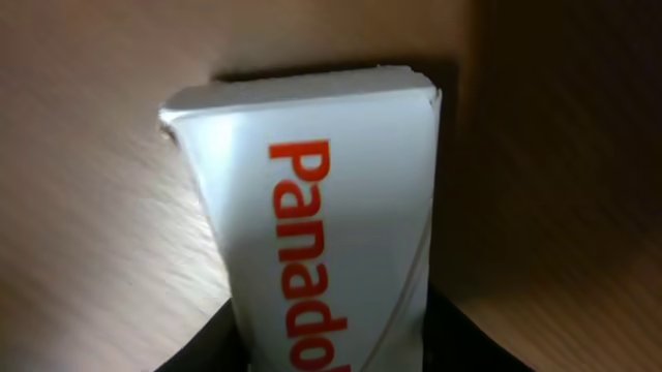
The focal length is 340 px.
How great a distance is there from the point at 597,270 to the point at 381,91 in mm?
81

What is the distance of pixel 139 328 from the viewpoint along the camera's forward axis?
107 mm

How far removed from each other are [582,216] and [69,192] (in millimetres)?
136

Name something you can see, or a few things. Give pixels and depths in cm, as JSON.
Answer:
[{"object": "box", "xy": [322, 208], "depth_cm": 6.8}]

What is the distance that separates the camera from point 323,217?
2.69 inches

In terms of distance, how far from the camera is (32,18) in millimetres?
75

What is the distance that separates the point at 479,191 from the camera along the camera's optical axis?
85mm

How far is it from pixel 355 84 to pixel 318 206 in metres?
0.03

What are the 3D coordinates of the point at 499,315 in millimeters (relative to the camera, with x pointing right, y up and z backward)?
(51, -39, -99)

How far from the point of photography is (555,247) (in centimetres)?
9.0

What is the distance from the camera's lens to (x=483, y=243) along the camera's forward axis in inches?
3.57

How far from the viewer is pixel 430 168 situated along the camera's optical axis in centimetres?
7.1

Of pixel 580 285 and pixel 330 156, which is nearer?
pixel 330 156

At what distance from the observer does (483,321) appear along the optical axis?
100 millimetres

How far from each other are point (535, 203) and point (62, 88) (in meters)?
0.12

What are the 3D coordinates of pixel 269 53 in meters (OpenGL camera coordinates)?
(-0.013, 0.029, -0.075)

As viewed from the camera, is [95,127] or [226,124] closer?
[226,124]

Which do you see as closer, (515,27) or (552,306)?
(515,27)
